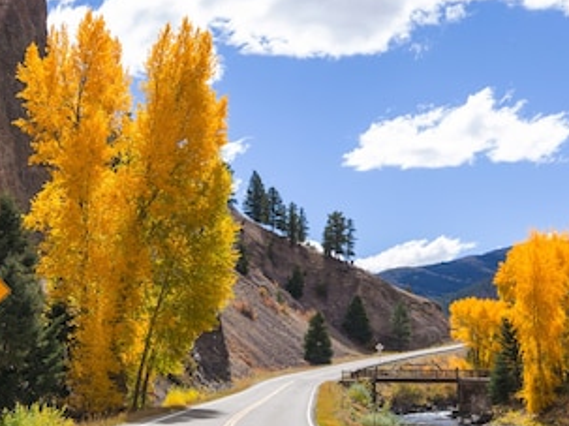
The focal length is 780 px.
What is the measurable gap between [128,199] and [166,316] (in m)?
4.66

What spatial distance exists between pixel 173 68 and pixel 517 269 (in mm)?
38627

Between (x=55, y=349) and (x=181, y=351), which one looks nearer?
(x=55, y=349)

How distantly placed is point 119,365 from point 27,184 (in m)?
21.1

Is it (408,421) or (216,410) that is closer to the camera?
(216,410)

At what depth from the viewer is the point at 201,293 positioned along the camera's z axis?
1102 inches

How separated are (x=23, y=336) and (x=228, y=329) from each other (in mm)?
56945

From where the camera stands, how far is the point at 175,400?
111 feet

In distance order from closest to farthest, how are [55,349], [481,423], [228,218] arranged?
1. [55,349]
2. [228,218]
3. [481,423]

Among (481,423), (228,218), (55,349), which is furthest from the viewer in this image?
(481,423)

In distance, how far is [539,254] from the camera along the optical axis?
56.2 meters

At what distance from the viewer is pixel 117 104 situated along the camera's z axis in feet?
89.7

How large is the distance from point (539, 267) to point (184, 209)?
118 feet

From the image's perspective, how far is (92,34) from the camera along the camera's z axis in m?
26.7

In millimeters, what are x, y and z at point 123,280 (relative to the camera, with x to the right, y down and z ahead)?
(-5416, 2265, 25506)

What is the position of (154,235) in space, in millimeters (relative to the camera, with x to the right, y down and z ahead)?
(-4517, 785, 26617)

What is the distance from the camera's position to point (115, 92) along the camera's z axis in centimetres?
2715

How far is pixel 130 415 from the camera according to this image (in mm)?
24450

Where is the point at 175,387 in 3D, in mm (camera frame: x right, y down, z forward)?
(-6015, 9615, 42107)

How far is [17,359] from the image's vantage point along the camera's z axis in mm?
21113

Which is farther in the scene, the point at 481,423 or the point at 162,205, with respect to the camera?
the point at 481,423

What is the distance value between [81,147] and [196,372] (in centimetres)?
2691

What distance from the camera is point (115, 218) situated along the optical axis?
25877mm
